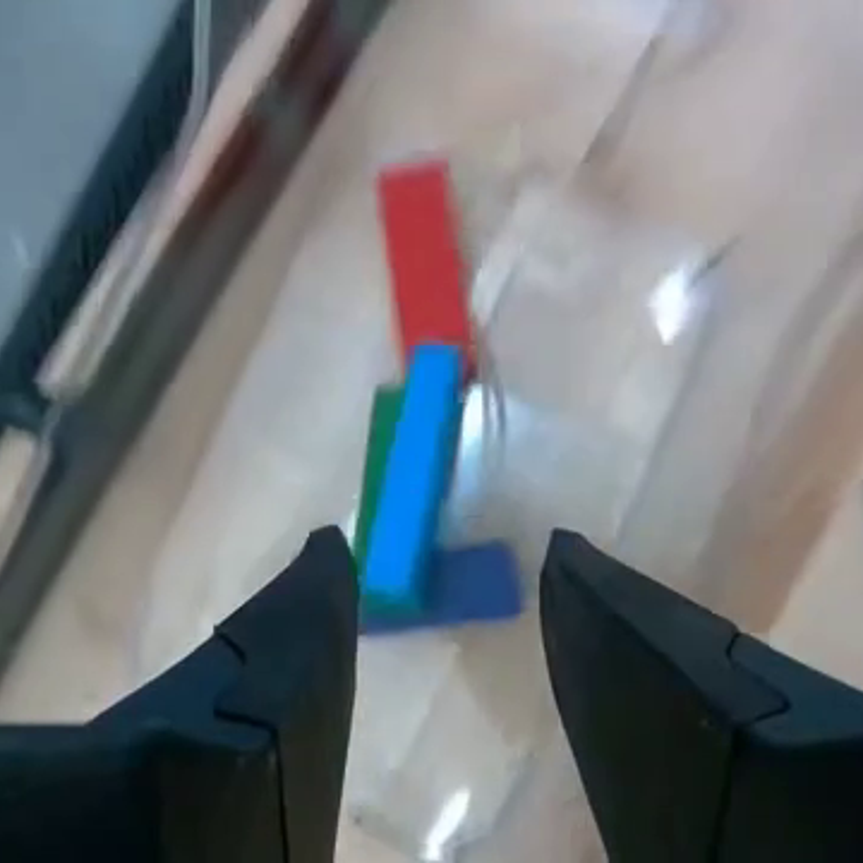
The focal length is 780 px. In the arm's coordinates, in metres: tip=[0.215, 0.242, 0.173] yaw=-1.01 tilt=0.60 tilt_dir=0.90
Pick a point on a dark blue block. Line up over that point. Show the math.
Dark blue block: pixel (468, 583)
Spot straight below the gripper: (510, 593)
Offset right in the image ≈ -0.013 m
Offset up in the image ≈ 0.004 m
Image right, in the arm's axes = (cos(yaw), sin(yaw)) = (cos(-1.01), sin(-1.01)) = (0.532, -0.847)
Image up, in the arm's axes = (-sin(yaw), cos(yaw)) = (0.847, 0.532)
Move = offset right * image right + offset up * image up = -0.013 * (0.532, -0.847) + 0.004 * (0.847, 0.532) = (-0.004, 0.013) m
New position = tip + move = (0.215, 0.242) + (-0.004, 0.013) = (0.211, 0.255) m
Length of the move = sqrt((-0.004)^2 + 0.013^2) = 0.014 m
Lined up to begin with (within 0.02 m)? 0.014 < 0.02, so yes
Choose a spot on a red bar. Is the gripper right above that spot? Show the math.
Red bar: pixel (418, 252)
Spot straight below the gripper: (510, 593)
Offset right in the image ≈ -0.025 m
Offset up in the image ≈ 0.111 m
Image right, in the arm's axes = (cos(yaw), sin(yaw)) = (cos(-1.01), sin(-1.01)) = (0.532, -0.847)
Image up, in the arm's axes = (-sin(yaw), cos(yaw)) = (0.847, 0.532)
Move = offset right * image right + offset up * image up = -0.025 * (0.532, -0.847) + 0.111 * (0.847, 0.532) = (0.081, 0.080) m
New position = tip + move = (0.215, 0.242) + (0.081, 0.080) = (0.296, 0.322) m
Length of the move = sqrt(0.081^2 + 0.080^2) = 0.114 m
Lined up (within 0.02 m)? 0.114 >= 0.02, so no
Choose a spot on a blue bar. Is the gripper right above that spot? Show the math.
Blue bar: pixel (418, 468)
Spot straight below the gripper: (510, 593)
Offset right in the image ≈ -0.021 m
Offset up in the image ≈ 0.034 m
Image right, in the arm's axes = (cos(yaw), sin(yaw)) = (cos(-1.01), sin(-1.01)) = (0.532, -0.847)
Image up, in the arm's axes = (-sin(yaw), cos(yaw)) = (0.847, 0.532)
Move = offset right * image right + offset up * image up = -0.021 * (0.532, -0.847) + 0.034 * (0.847, 0.532) = (0.018, 0.036) m
New position = tip + move = (0.215, 0.242) + (0.018, 0.036) = (0.233, 0.278) m
Length of the move = sqrt(0.018^2 + 0.036^2) = 0.040 m
Lined up (within 0.02 m)? 0.040 >= 0.02, so no
